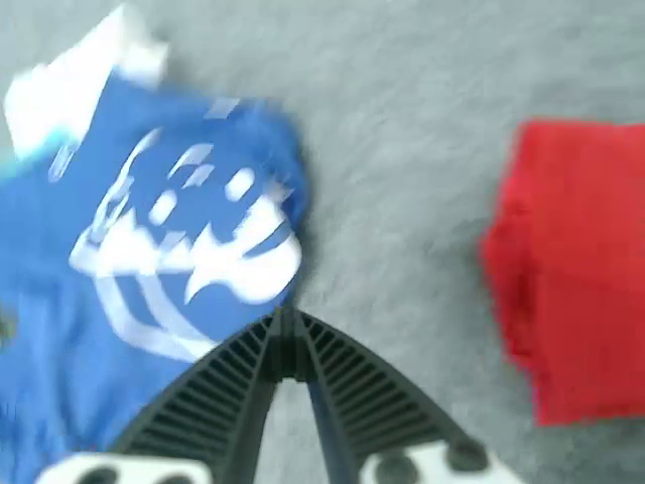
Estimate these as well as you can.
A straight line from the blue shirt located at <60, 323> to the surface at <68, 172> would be 9.1 centimeters long.
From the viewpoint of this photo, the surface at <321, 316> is 28.2 centimeters away.
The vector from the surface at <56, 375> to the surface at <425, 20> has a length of 31.9 centimeters.
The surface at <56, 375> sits 24.5 centimeters from the camera.
